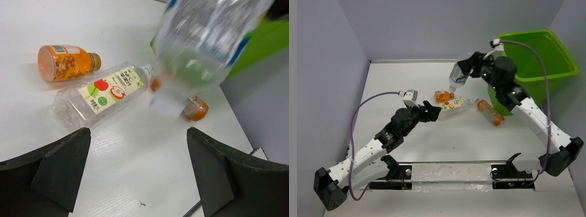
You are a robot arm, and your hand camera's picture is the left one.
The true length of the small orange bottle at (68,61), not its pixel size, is 12 centimetres.
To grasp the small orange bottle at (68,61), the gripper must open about 6 centimetres.
